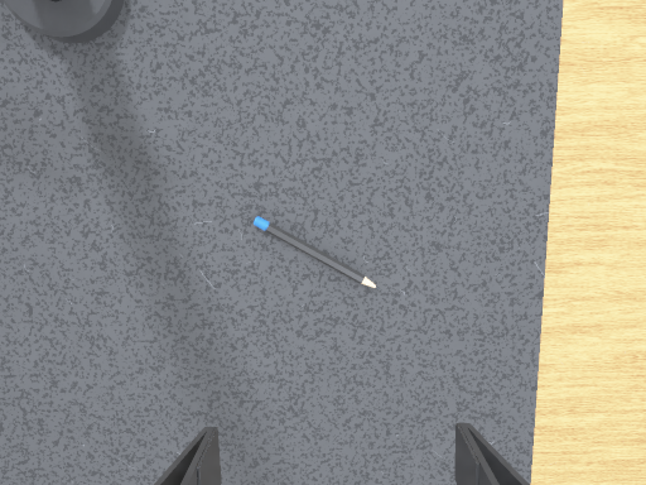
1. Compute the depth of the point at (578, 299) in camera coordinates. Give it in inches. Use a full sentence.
The estimated depth of the point at (578, 299) from the camera is 42.8 inches.
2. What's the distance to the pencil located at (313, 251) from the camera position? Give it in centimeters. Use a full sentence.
Along the camera's viewing axis, the pencil located at (313, 251) is 36.5 centimeters out.
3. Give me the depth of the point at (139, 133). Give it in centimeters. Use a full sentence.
The z-distance from the camera to the point at (139, 133) is 35.3 centimeters.
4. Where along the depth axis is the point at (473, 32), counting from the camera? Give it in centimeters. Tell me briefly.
The depth of the point at (473, 32) is 34.5 centimeters.
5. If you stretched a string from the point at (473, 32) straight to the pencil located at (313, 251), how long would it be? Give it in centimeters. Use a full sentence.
In the real scene, the point at (473, 32) and the pencil located at (313, 251) are separated by 22.3 centimeters, point to point.
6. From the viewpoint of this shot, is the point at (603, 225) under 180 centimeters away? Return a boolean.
true
